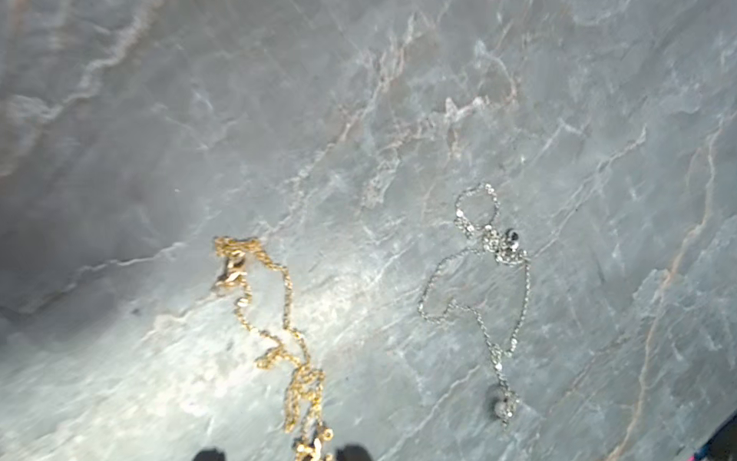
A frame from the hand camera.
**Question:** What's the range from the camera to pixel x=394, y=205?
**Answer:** About 0.194 metres

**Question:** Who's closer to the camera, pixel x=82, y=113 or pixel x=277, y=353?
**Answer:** Pixel x=82, y=113

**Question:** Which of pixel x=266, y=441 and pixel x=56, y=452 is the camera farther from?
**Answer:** Pixel x=266, y=441

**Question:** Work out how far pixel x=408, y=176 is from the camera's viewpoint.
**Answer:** About 0.195 metres

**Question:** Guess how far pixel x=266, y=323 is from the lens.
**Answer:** About 0.172 metres

